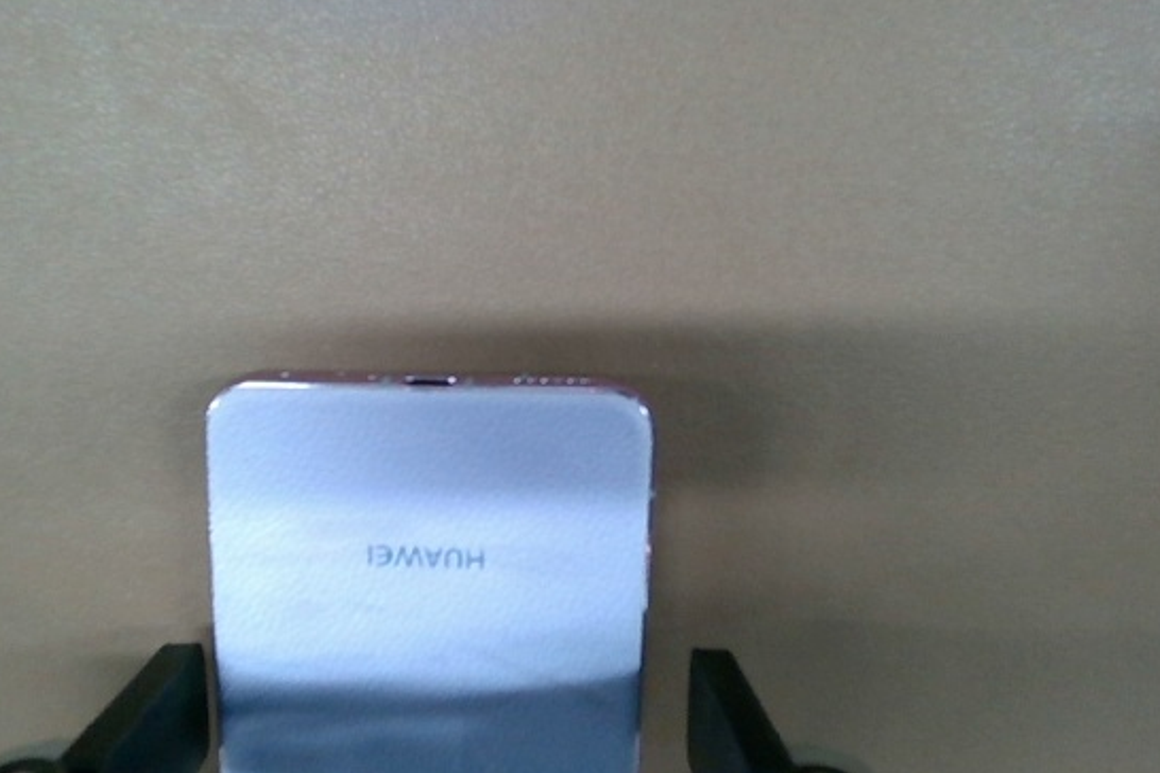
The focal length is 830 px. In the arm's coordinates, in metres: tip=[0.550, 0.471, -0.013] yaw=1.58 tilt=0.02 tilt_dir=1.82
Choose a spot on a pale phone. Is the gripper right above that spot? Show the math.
Pale phone: pixel (432, 604)
Where the gripper would land: (454, 669)
Offset right in the picture ≈ -0.002 m
Offset up in the picture ≈ 0.027 m
Picture right, in the arm's axes = (cos(yaw), sin(yaw)) = (cos(1.58), sin(1.58)) = (-0.009, 1.000)
Picture up, in the arm's axes = (-sin(yaw), cos(yaw)) = (-1.000, -0.009)
Move = offset right × picture right + offset up × picture up = -0.002 × (-0.009, 1.000) + 0.027 × (-1.000, -0.009) = (-0.027, -0.002) m
New position = tip + move = (0.550, 0.471) + (-0.027, -0.002) = (0.523, 0.469) m
Distance to move = √((-0.027)² + (-0.002)²) = 0.027 m
Lined up (within 0.02 m)? 0.027 ≥ 0.02, so no
